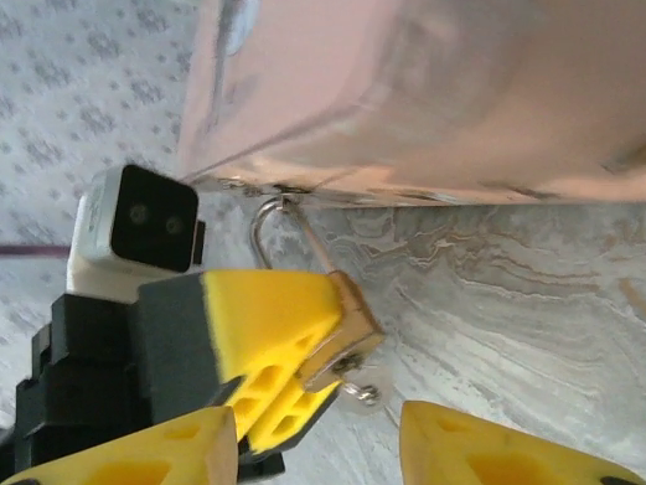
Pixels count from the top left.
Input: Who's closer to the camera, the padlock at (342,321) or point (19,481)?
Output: point (19,481)
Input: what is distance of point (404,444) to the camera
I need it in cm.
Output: ~9.0 centimeters
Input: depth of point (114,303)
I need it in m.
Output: ~0.172 meters
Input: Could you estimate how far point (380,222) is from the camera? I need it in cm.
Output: ~24.8 centimeters
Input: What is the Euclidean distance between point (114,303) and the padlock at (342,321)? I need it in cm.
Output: ~8.6 centimeters
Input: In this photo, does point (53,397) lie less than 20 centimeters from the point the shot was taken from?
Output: yes
